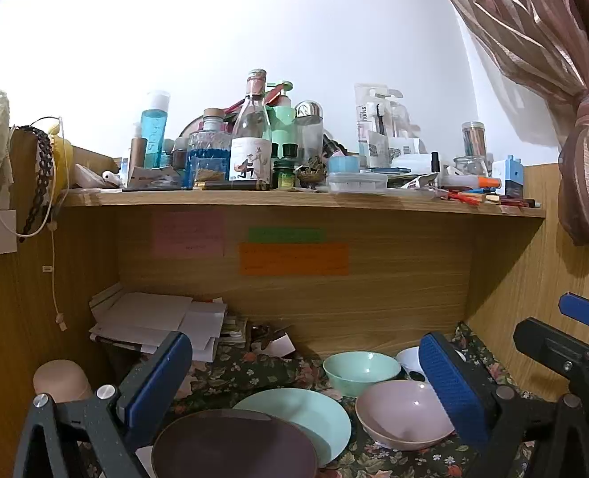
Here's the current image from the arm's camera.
In this picture, how far from the camera is the surface at 407,360? Reply in plain English.

It's roughly 50.0 centimetres from the lens.

What's the straight distance from the surface at 300,43 over to the surface at 146,376? Reply in plain English.

Just about 62.7 centimetres.

Does the surface at 246,441 sit beyond the 10 centimetres mark from the camera?

Yes.

Looking at this photo, what's the depth of the surface at 300,43? Reply in plain English.

Maybe 48.2 centimetres.

Give the depth of the surface at 255,103 relative to the camera. Reply in plain English.

Approximately 32.3 centimetres.

Ranking the surface at 194,333 and the surface at 487,205 by distance from the camera, which comes out farther? Reply in plain English.

The surface at 194,333 is further.

The surface at 255,103 from the surface at 487,205, distance? Reply in plain English.

About 34.2 centimetres apart.

